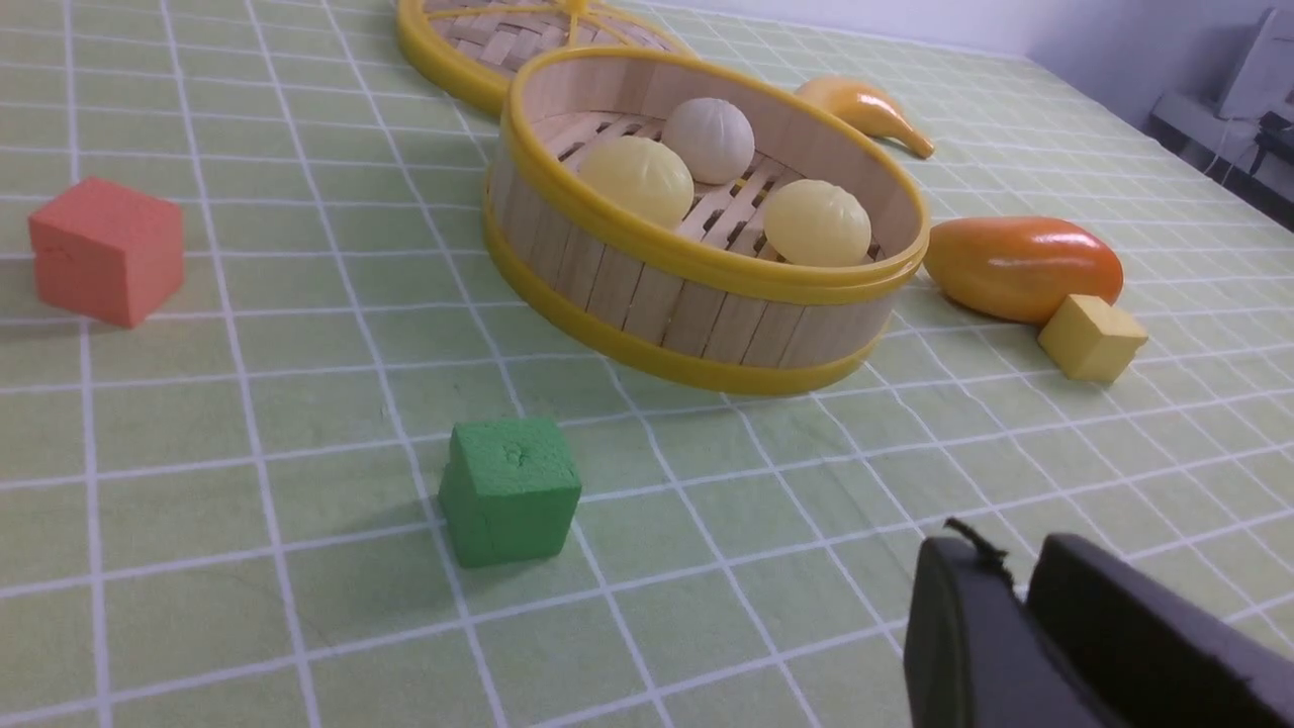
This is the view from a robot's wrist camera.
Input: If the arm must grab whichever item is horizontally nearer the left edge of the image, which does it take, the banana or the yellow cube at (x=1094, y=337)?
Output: the banana
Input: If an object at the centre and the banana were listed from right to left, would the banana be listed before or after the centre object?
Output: before
